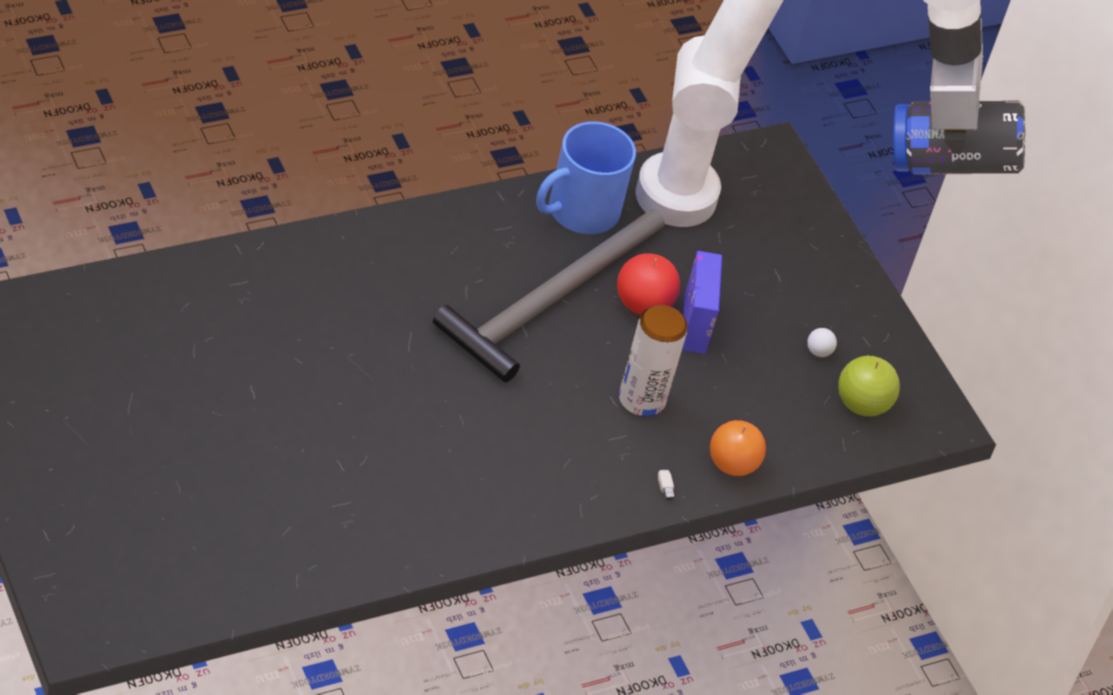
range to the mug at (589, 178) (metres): 3.35
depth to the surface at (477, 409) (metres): 3.21
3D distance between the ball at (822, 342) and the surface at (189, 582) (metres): 0.79
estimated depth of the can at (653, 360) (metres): 3.17
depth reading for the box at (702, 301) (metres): 3.27
